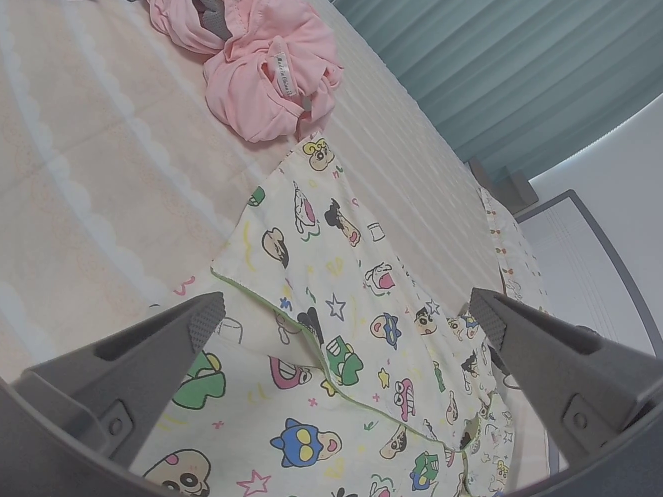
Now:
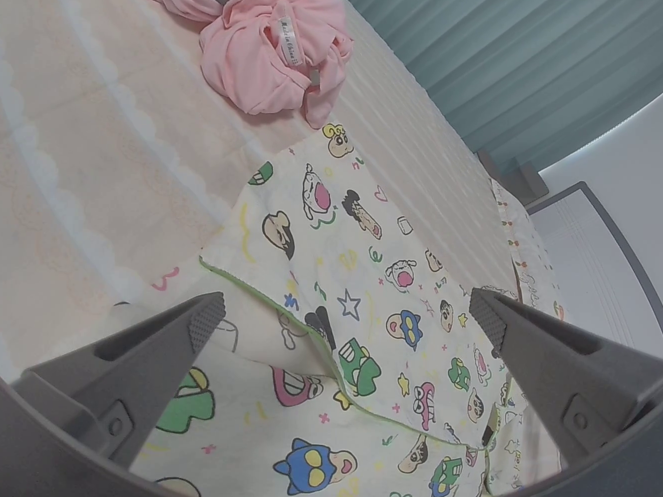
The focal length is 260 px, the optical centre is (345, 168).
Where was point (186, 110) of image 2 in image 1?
[194, 140]
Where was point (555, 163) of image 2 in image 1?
[545, 172]
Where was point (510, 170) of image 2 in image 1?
[500, 179]
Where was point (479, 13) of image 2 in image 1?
[471, 26]
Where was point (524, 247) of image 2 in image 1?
[511, 255]
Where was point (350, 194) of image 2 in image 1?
[333, 206]
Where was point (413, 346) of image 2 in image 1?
[394, 345]
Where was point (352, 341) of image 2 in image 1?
[337, 338]
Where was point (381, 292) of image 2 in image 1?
[364, 296]
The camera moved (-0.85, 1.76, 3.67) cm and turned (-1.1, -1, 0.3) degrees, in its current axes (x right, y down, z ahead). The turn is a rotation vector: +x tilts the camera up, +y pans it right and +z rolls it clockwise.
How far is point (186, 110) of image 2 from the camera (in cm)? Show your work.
Same point in image 1: (194, 140)
Lens distortion: too large to triangulate
Depth by eye: about 19.3 cm
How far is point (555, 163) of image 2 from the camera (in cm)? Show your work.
Same point in image 1: (545, 172)
Lens distortion: too large to triangulate
Depth by eye: about 140.4 cm
